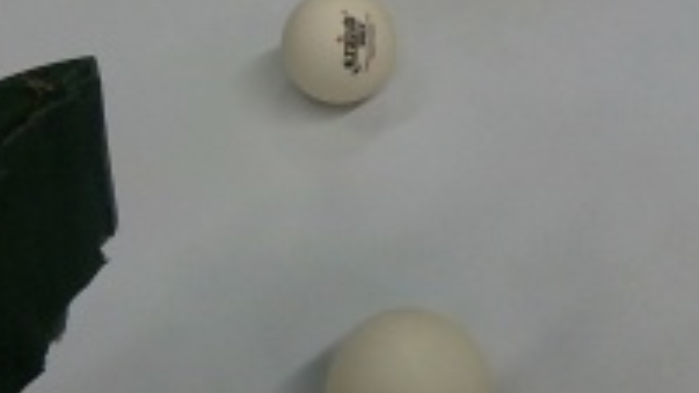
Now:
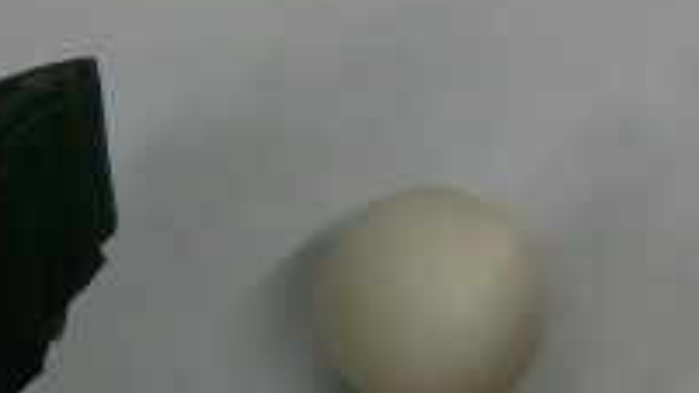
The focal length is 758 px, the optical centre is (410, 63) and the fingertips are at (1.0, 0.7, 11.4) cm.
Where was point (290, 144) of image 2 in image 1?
[302, 280]
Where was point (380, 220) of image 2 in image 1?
[367, 330]
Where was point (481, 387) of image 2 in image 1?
out of view
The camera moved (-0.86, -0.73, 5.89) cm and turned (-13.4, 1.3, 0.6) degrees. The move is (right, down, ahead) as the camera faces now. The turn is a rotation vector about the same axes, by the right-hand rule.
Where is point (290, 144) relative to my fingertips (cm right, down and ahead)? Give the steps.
In image 1: (302, 280)
Lens distortion: small
Without the rotation = (302, 280) rotated by (13.4, -1.3, -0.6) degrees = (290, 99)
Disparity in y = 99 - 144 = -45 px
Pixels from centre = 99 - 63 = 36 px
Depth = (focal length × move down - pixels from centre × move ahead) / disparity = (758 × (-0.73) - 36 × 5.89) / (-45) = (-553.34 - 212.04) / (-45) = -765.38 / (-45) = 17.0 cm
Right of the camera = (x - centre x) × depth / focal length = (290 - 410) × 17.0 / 758 = -2.7 cm
Down from the camera = (y - centre y) × depth / focal length = (144 - 63) × 17.0 / 758 = 1.8 cm
Offset = (right, down, depth) - fingertips = (-2.7, 1.8, 17.0) - (1.0, 0.7, 11.4) = (-3.7, 1.1, 5.6) cm
Is that point where the fingertips would close? no
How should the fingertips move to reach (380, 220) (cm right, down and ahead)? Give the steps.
In image 1: (367, 330)
Lens distortion: small
Without the rotation = (367, 330) rotated by (13.4, -1.3, -0.6) degrees = (354, 143)
Disparity in y = 143 - 220 = -77 px
Pixels from centre = 143 - 63 = 80 px
Depth = (focal length × move down - pixels from centre × move ahead) / disparity = (758 × (-0.73) - 80 × 5.89) / (-77) = (-553.34 - 471.2) / (-77) = -1024.54 / (-77) = 13.3 cm
Right of the camera = (x - centre x) × depth / focal length = (380 - 410) × 13.3 / 758 = -0.5 cm
Down from the camera = (y - centre y) × depth / focal length = (220 - 63) × 13.3 / 758 = 2.8 cm
Offset = (right, down, depth) - fingertips = (-0.5, 2.8, 13.3) - (1.0, 0.7, 11.4) = (-1.5, 2.1, 1.9) cm
Is that point where the fingertips would close? no
